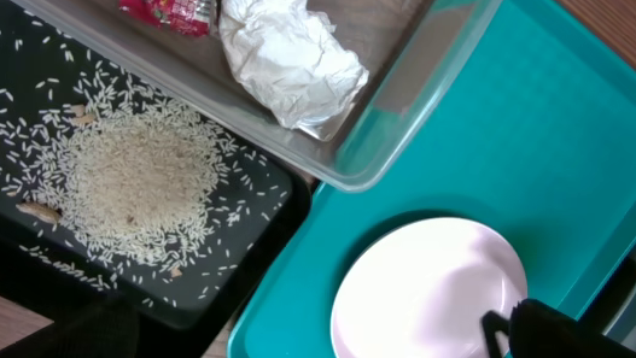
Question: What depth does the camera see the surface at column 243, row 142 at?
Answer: 30.7 centimeters.

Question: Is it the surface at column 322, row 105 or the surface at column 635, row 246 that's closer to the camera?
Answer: The surface at column 322, row 105.

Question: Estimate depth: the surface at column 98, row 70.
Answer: 27.8 centimeters.

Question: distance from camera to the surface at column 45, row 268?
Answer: 30.6 centimeters.

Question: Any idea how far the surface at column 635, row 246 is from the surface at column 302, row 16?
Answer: 39.4 centimeters.

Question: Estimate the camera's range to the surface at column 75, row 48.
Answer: 27.3 centimeters.

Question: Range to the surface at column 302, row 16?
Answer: 24.7 centimeters.

